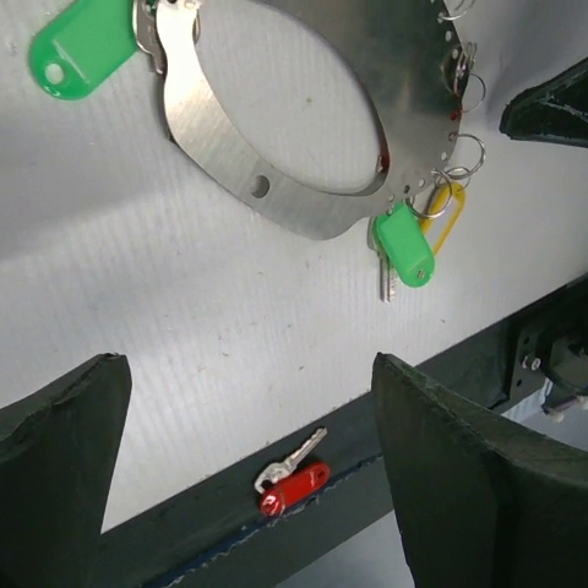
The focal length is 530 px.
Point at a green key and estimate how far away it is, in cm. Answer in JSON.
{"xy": [399, 235], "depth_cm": 27.1}
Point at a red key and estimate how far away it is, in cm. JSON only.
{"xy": [298, 486], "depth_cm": 31.9}
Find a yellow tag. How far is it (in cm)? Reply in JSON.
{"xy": [435, 227], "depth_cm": 29.0}
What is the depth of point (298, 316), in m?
0.269
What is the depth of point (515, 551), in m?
0.068
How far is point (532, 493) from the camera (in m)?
0.064
